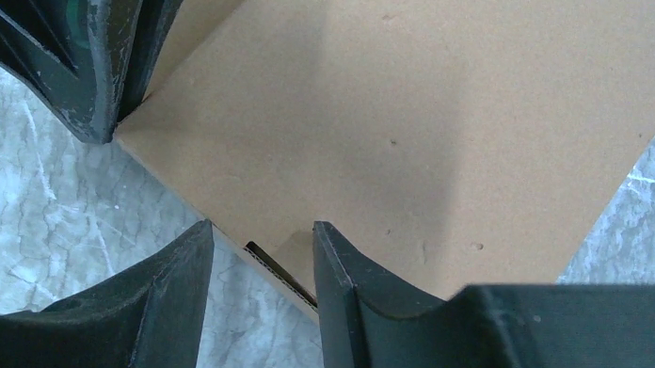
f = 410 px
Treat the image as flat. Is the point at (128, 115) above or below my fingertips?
above

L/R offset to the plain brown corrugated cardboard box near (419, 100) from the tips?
right: 6.2 cm

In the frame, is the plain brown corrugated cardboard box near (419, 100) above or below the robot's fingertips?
above

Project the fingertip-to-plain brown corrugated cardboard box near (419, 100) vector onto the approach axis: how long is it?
around 4.8 cm

